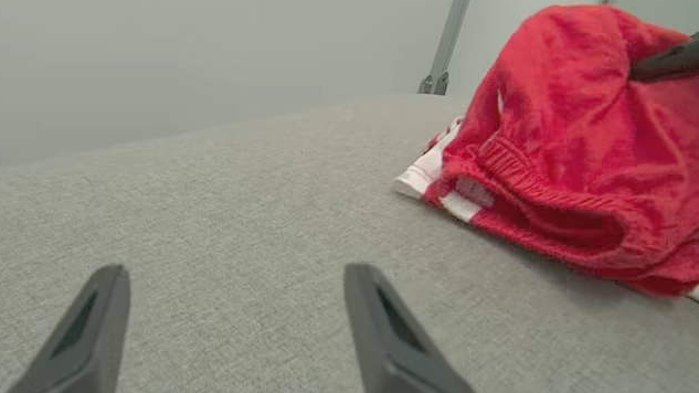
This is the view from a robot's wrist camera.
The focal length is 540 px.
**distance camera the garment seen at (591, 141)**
Its depth is about 314 mm.

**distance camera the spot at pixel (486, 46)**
Its depth is about 1283 mm.

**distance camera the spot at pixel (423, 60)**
Its depth is about 1193 mm.

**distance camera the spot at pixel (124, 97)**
Its depth is about 676 mm.

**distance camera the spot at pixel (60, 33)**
Its depth is about 573 mm.

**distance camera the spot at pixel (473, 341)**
Its depth is about 230 mm.

